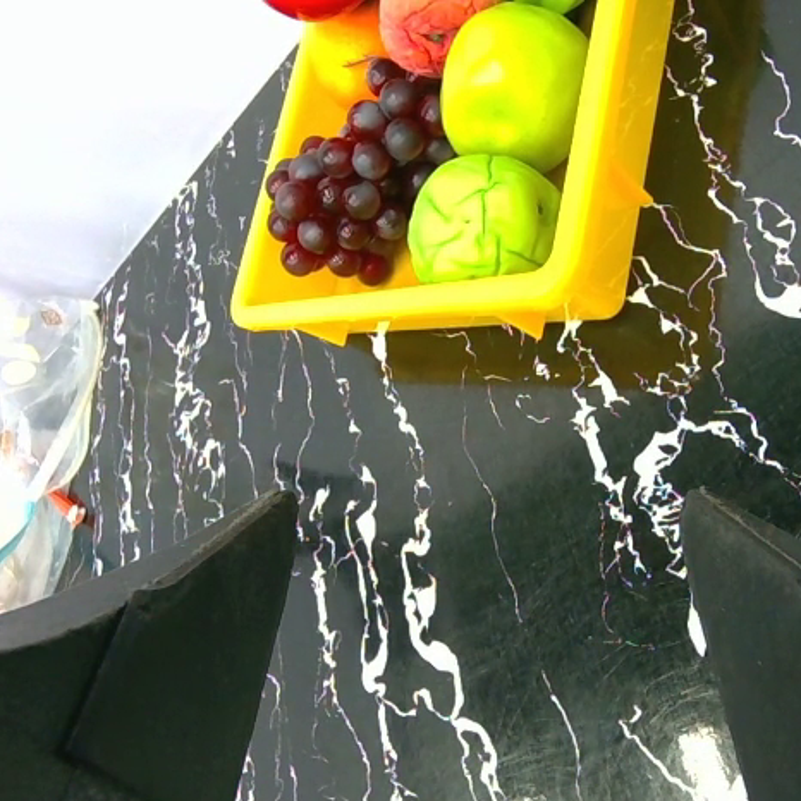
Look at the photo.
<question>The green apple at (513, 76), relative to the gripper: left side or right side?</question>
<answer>Should be right.</answer>
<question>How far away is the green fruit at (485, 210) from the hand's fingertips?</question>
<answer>16.6 centimeters.</answer>
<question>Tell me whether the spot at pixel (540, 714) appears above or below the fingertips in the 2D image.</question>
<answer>The spot at pixel (540, 714) appears below the fingertips in the 2D image.</answer>
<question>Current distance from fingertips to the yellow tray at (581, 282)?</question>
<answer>Roughly 12.5 centimeters.</answer>
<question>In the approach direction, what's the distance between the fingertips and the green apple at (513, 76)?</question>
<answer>Roughly 21.4 centimeters ahead of the tips.</answer>
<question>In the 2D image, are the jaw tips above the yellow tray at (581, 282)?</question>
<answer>No.</answer>
